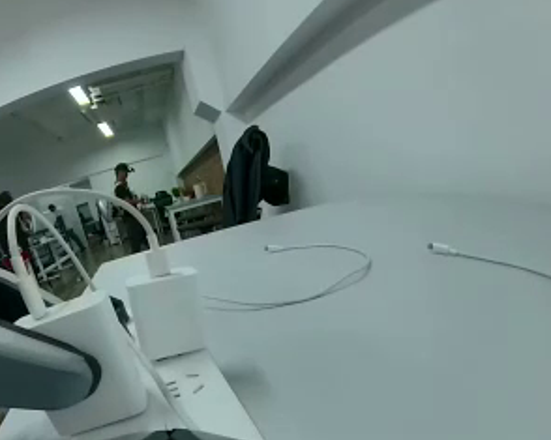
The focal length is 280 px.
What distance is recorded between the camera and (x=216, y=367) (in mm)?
151

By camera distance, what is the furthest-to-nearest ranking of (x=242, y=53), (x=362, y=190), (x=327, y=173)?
(x=242, y=53)
(x=327, y=173)
(x=362, y=190)

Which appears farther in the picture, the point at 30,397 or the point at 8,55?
the point at 8,55

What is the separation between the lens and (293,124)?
6.392 feet

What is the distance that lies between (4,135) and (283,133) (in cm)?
506.7

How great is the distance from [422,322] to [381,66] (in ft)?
3.942

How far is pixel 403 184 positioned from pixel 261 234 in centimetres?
78.1

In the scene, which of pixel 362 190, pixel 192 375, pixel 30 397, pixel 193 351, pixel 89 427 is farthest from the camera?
pixel 362 190

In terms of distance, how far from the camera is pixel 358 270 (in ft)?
1.206

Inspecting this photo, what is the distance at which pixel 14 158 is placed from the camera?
3.797 m

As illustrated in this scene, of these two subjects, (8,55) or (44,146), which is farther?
(44,146)

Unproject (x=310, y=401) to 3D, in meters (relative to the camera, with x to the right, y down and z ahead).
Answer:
(0.028, 0.109, 0.157)

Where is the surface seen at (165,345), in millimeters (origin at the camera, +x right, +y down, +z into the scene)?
(-66, 78, 154)

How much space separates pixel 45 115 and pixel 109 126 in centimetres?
120.8

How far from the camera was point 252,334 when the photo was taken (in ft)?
0.795

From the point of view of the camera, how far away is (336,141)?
1.577m

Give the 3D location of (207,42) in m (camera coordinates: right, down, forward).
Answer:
(-0.525, -1.695, 2.556)

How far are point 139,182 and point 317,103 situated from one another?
13.535 feet

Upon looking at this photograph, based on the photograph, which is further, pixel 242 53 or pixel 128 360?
pixel 242 53

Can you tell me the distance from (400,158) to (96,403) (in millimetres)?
1294

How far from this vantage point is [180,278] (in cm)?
16.0

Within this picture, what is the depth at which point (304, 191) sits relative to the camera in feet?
6.580

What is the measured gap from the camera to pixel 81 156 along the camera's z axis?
435.5 centimetres
